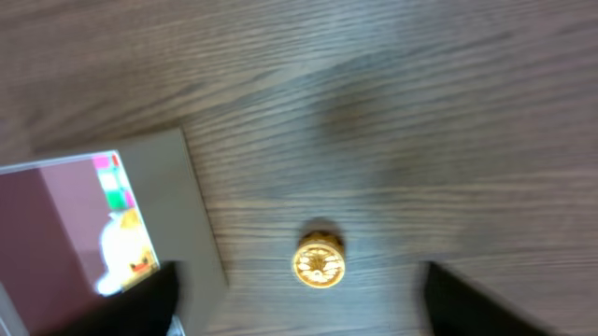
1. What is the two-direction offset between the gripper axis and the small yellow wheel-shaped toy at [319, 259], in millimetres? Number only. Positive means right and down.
(21, 131)
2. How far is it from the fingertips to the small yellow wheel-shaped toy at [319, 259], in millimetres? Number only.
205
